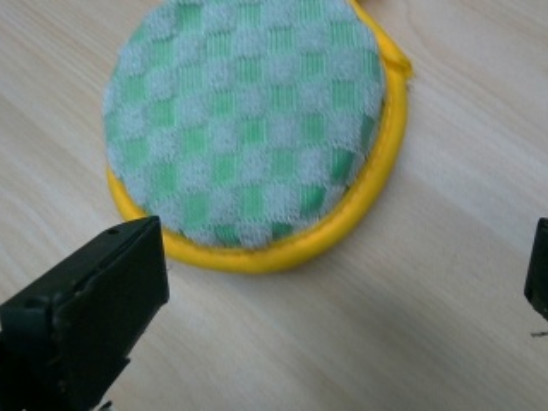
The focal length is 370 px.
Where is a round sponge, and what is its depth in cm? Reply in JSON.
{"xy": [245, 129], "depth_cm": 12.7}
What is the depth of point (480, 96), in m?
0.15
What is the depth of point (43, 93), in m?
0.17
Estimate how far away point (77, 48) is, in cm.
17.8
